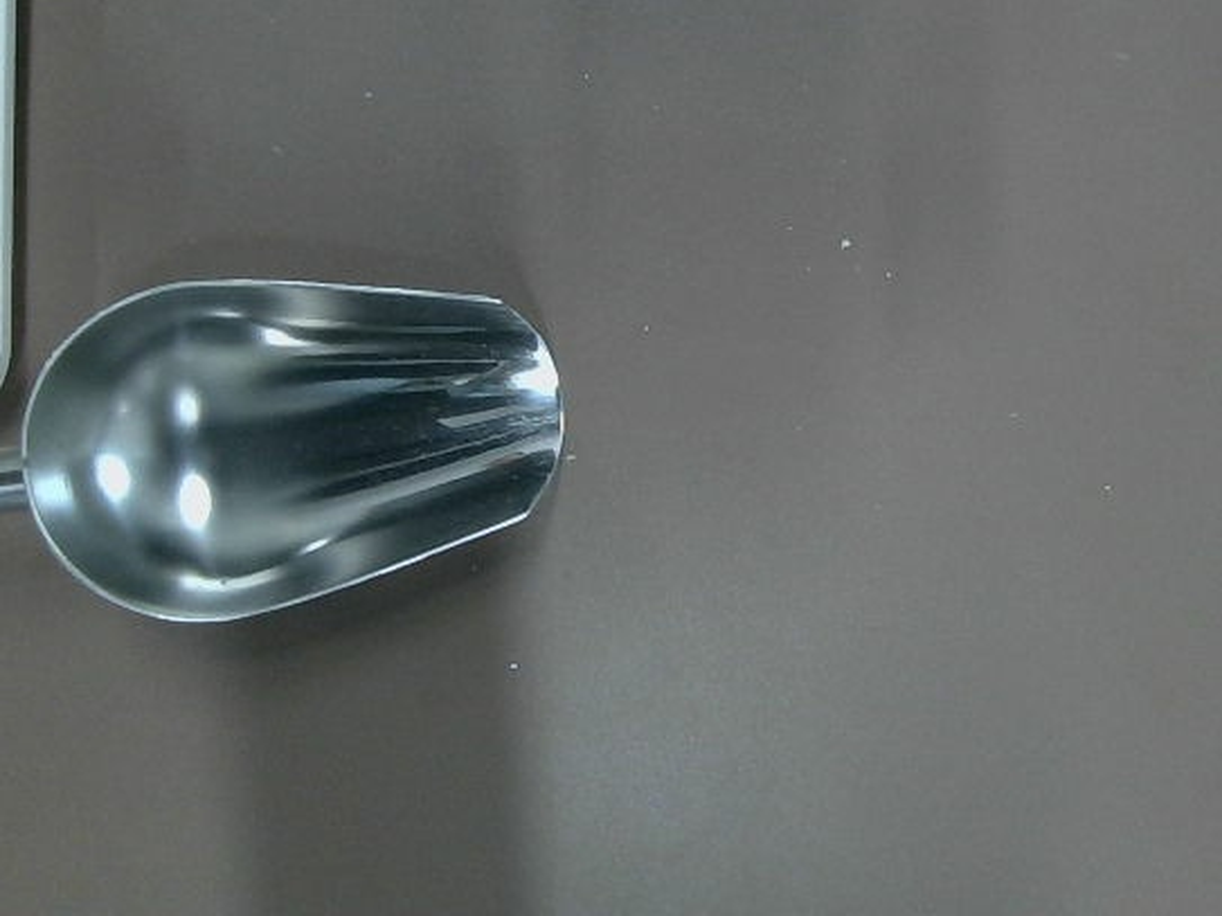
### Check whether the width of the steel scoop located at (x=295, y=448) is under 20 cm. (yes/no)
yes

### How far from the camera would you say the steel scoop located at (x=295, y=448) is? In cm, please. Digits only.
32

